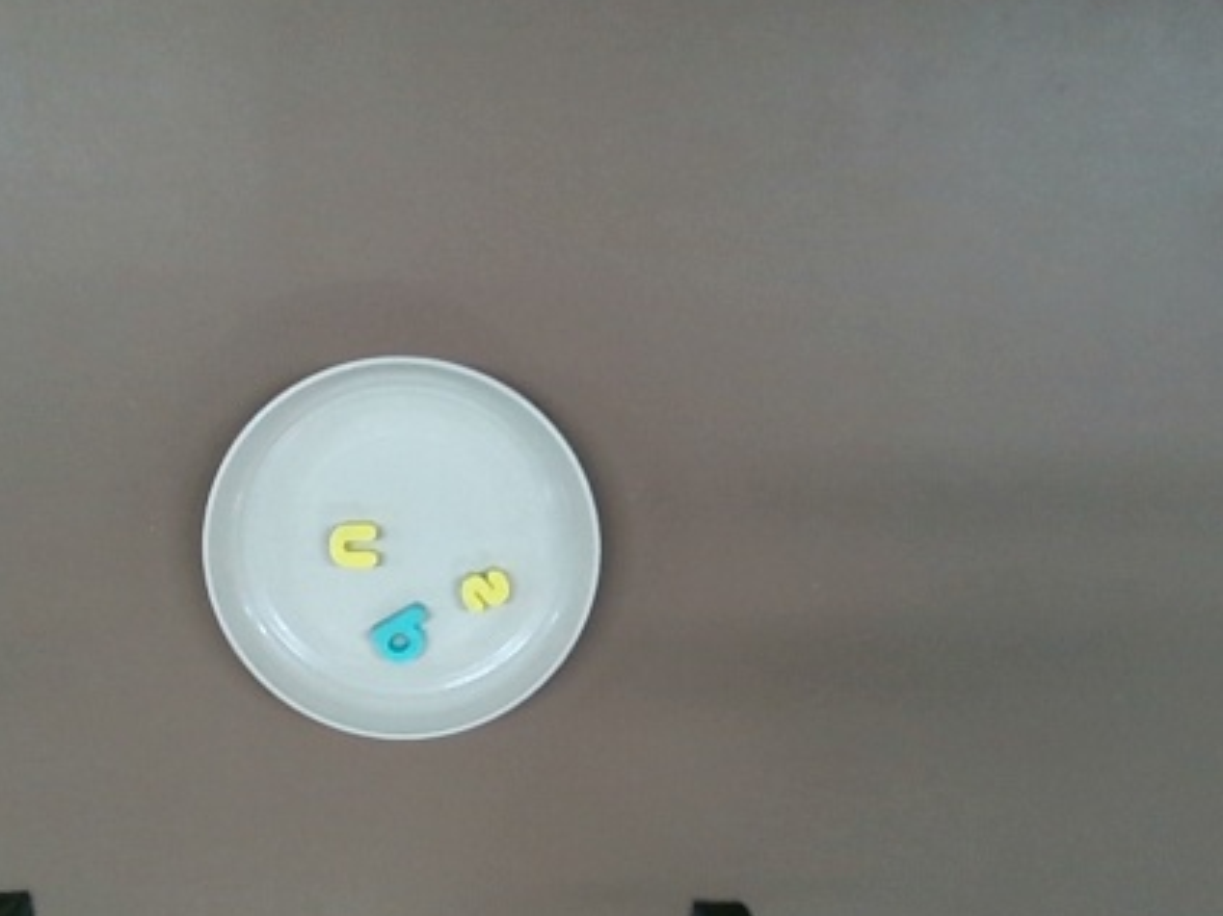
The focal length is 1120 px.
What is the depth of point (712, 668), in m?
0.592
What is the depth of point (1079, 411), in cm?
55.7
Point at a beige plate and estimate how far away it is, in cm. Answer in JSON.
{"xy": [385, 440], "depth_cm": 56.6}
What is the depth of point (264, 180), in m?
0.540
